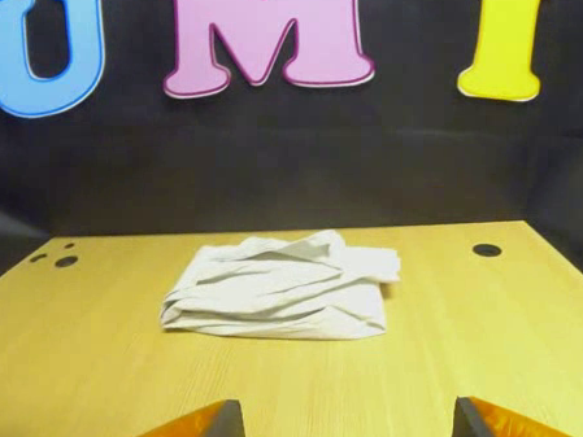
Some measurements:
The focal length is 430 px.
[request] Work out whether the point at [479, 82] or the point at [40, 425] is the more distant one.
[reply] Probably the point at [479, 82].
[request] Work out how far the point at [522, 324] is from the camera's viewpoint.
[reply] I'd estimate 49.9 cm.
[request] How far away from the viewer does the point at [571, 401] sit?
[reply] Roughly 34.9 cm from the viewpoint.
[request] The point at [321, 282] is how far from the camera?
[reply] Somewhere near 60.7 cm.
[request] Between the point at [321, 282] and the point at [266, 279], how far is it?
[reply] It comes to 8.3 cm.
